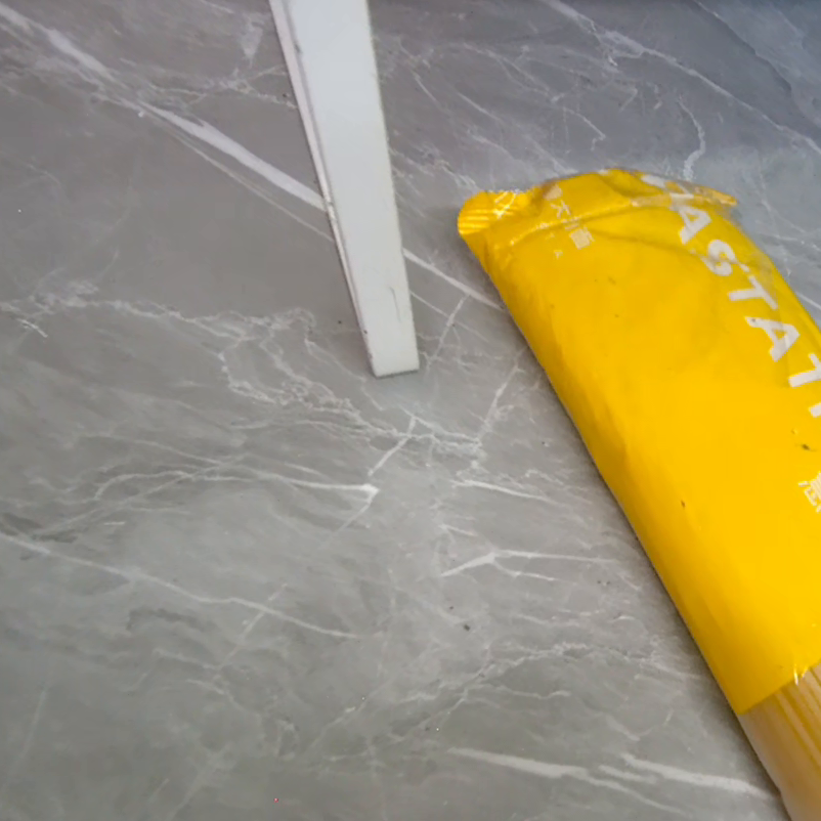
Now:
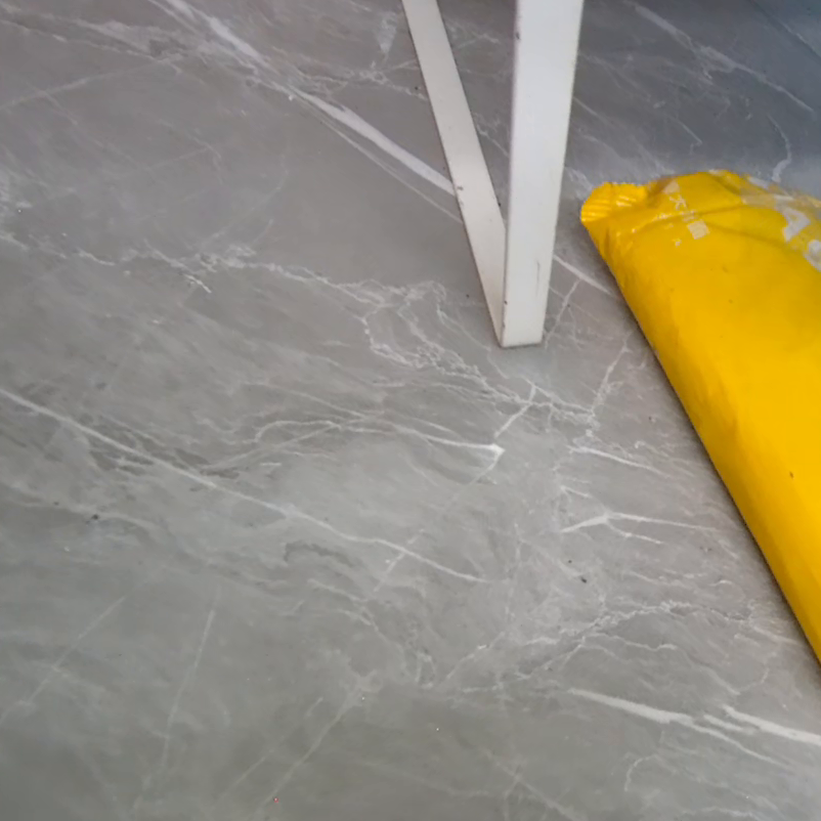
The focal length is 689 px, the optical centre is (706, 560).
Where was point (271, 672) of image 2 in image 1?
[111, 754]
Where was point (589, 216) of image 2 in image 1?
[467, 228]
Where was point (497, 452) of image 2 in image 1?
[370, 493]
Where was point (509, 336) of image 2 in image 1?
[380, 365]
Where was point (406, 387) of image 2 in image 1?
[268, 427]
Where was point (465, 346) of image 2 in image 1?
[336, 378]
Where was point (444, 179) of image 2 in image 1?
[314, 194]
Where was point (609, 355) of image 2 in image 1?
[499, 377]
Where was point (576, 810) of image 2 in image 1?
out of view
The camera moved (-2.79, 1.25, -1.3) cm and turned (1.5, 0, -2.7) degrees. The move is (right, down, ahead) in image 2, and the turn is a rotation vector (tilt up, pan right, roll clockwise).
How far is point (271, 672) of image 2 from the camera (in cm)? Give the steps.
In image 1: (111, 754)
Lens distortion: small, but non-square pixels can throw off triangulation
Depth ≈ 15.7 cm
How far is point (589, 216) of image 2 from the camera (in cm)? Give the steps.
In image 1: (467, 228)
Lens distortion: small, but non-square pixels can throw off triangulation
Depth ≈ 21.5 cm
